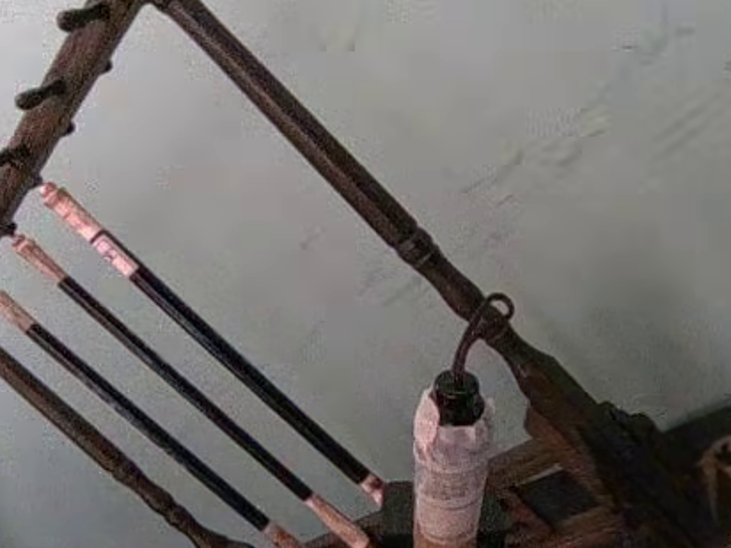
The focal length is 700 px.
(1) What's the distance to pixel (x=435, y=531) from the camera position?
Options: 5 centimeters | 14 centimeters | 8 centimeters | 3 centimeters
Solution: 14 centimeters
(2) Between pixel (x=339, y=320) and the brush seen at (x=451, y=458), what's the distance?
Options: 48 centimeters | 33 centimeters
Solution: 33 centimeters
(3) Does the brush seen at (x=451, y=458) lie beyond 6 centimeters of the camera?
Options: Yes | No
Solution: Yes
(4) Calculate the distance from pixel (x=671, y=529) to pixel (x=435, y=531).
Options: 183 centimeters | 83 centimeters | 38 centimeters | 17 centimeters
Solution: 17 centimeters
